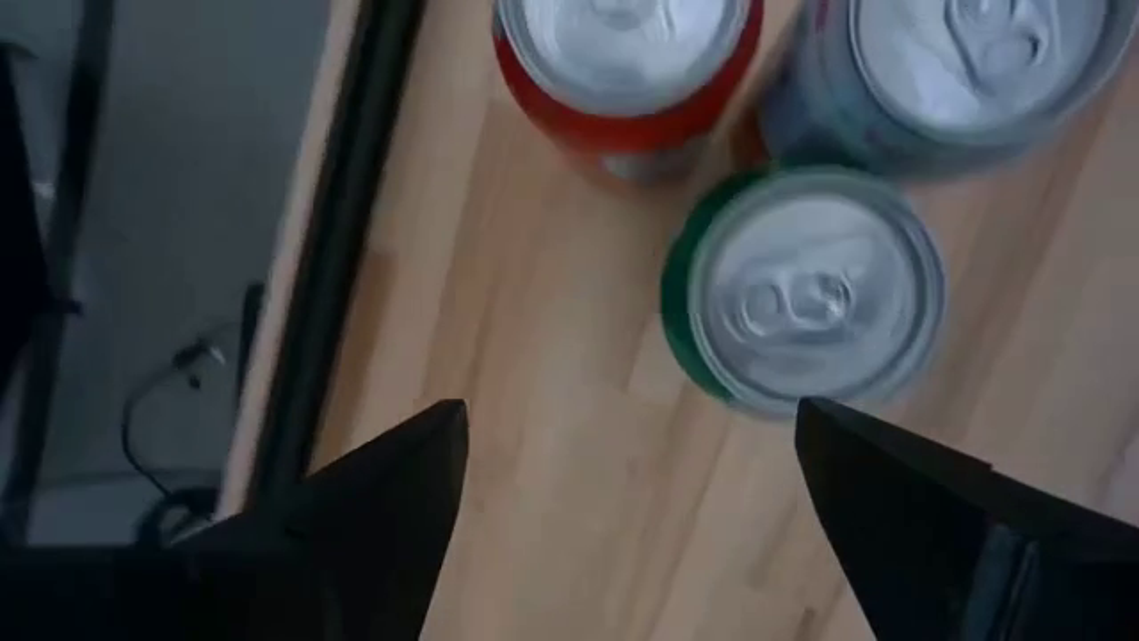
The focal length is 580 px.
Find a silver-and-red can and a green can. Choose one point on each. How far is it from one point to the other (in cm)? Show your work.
Silver-and-red can: at (623, 68), depth ~ 12.0 cm
Green can: at (805, 287), depth ~ 12.2 cm
Offset in the image plane ~ 6.0 cm
Depth offset = 12.2 - 12.0 = 0.2 cm
Straight-line distance = sqrt(offset in the image plane**2 + depth offset**2) = sqrt(6.0**2 + 0.2**2) = 6.0 cm
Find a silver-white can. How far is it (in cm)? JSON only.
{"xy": [922, 86], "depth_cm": 11.6}
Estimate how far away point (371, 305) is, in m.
0.262
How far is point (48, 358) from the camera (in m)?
1.257
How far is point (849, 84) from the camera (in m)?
0.122
